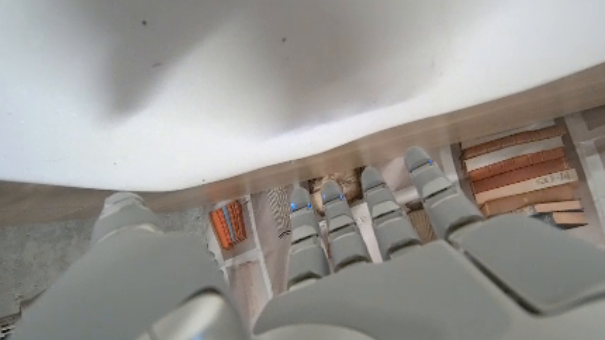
What is the depth value of pixel x=540, y=149?
a. 89.6 cm
b. 44.8 cm
b
Report the depth value at pixel x=265, y=188.
a. 76.8 cm
b. 36.1 cm
c. 16.9 cm
a
From the camera, how far is pixel x=573, y=86?
a. 30.4 cm
b. 14.0 cm
c. 66.0 cm
a
In this picture, how far from the camera is pixel x=586, y=96?
a. 60.5 cm
b. 178.9 cm
c. 104.0 cm
d. 35.2 cm
d
Can you estimate how far pixel x=344, y=160 is from pixel x=573, y=86?
a. 61.3 cm
b. 30.8 cm
c. 15.5 cm
b
What distance is pixel x=581, y=221 from the camera at?
a. 12.0 cm
b. 6.5 cm
c. 22.3 cm
d. 41.2 cm
d
Quick one: depth of pixel x=245, y=236?
a. 155.7 cm
b. 90.0 cm
c. 269.6 cm
b
